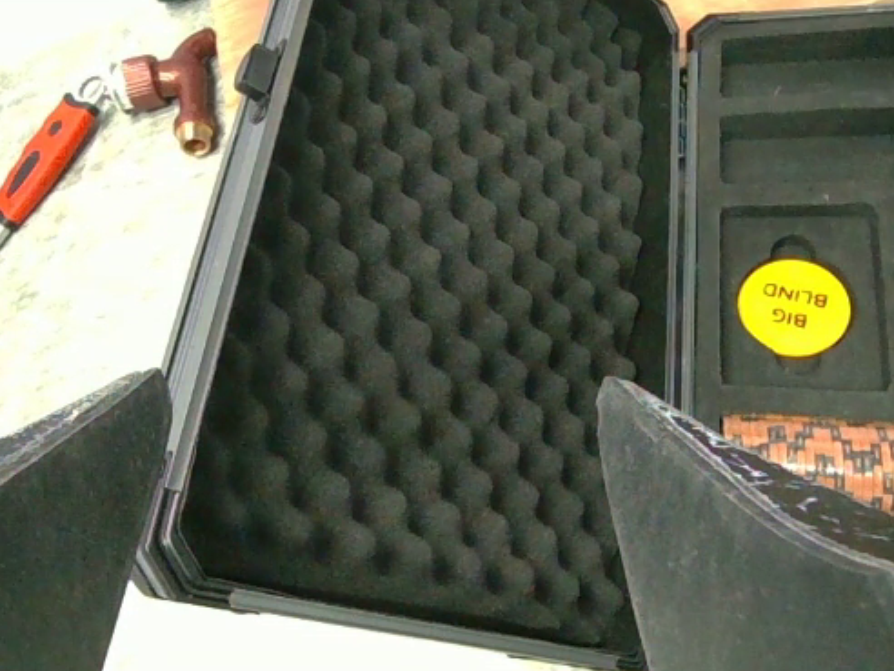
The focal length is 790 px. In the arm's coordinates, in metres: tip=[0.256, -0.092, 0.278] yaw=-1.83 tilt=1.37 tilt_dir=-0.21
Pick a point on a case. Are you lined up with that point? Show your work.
Case: at (513, 186)
Going straight down, the gripper lands at: (496, 541)
Error right in the image ≈ 0.014 m
Error up in the image ≈ 0.147 m
Image right, in the arm's axes = (cos(yaw), sin(yaw)) = (cos(-1.83), sin(-1.83)) = (-0.256, -0.967)
Image up, in the arm's axes = (-sin(yaw), cos(yaw)) = (0.967, -0.256)
Move = error right × image right + error up × image up = 0.014 × (-0.256, -0.967) + 0.147 × (0.967, -0.256) = (0.139, -0.051) m
Goal = tip + move = (0.256, -0.092) + (0.139, -0.051) = (0.395, -0.143) m
Distance to move = √(0.139² + (-0.051)²) = 0.148 m
Lined up (within 0.02 m)? 0.148 ≥ 0.02, so no
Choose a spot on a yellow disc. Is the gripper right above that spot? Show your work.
Yellow disc: at (791, 302)
Going straight down, the gripper lands at: (496, 541)
Error right in the image ≈ 0.133 m
Error up in the image ≈ 0.114 m
Image right, in the arm's axes = (cos(yaw), sin(yaw)) = (cos(-1.83), sin(-1.83)) = (-0.256, -0.967)
Image up, in the arm's axes = (-sin(yaw), cos(yaw)) = (0.967, -0.256)
Move = error right × image right + error up × image up = 0.133 × (-0.256, -0.967) + 0.114 × (0.967, -0.256) = (0.076, -0.158) m
Goal = tip + move = (0.256, -0.092) + (0.076, -0.158) = (0.332, -0.250) m
Distance to move = √(0.076² + (-0.158)²) = 0.175 m
Lined up (within 0.02 m)? 0.175 ≥ 0.02, so no
